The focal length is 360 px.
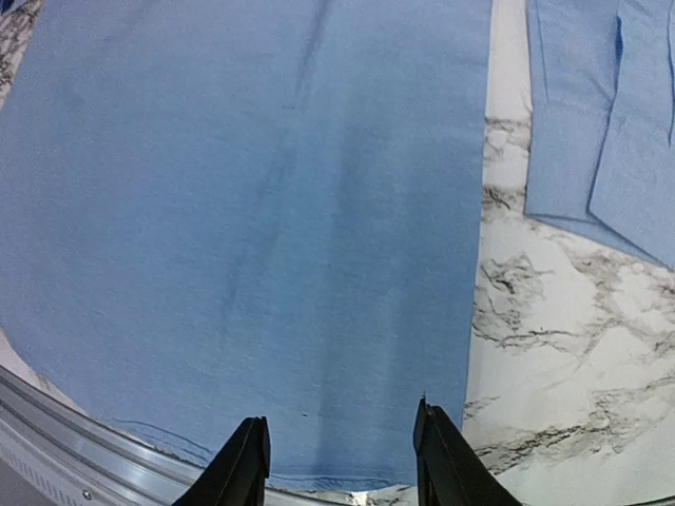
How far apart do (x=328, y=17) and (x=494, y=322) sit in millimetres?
180

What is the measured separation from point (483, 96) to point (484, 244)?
0.072 metres

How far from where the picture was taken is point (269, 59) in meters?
0.180

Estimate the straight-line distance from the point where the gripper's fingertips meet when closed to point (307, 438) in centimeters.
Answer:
8.5

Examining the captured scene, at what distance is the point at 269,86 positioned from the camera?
17.9 cm

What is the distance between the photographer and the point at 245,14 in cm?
18.5

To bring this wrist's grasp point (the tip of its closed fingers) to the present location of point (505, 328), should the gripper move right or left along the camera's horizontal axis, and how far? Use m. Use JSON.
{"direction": "right", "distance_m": 0.079}

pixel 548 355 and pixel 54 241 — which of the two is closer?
pixel 548 355

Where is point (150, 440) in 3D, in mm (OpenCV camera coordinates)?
(-114, 121, 190)

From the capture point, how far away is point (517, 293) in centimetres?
14.8

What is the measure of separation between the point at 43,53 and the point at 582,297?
0.468 m

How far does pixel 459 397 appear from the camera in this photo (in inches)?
5.95

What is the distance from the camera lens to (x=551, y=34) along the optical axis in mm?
146

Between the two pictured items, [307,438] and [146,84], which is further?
[146,84]

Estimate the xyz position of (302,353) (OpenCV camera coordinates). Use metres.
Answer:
(-0.013, 0.049, 0.169)

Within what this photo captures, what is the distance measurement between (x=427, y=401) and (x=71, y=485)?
0.305 m

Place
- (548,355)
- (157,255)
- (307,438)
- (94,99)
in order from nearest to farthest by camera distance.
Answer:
(548,355)
(307,438)
(157,255)
(94,99)

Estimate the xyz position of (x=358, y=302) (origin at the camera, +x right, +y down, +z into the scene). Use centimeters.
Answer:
(1.3, 2.4, 16.4)

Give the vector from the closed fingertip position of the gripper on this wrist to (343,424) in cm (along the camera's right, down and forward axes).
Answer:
(0.6, 3.2, 6.9)

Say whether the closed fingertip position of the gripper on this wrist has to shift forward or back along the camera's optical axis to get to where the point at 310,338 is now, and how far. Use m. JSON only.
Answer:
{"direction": "forward", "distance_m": 0.075}

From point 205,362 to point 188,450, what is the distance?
0.204 feet

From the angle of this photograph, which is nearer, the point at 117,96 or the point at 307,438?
the point at 307,438

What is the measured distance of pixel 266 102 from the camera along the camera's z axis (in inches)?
7.02

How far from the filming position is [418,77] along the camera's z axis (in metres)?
0.163

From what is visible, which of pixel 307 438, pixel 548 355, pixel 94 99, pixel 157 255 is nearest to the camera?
pixel 548 355

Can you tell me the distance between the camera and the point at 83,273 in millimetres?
206

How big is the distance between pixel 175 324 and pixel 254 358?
51 mm
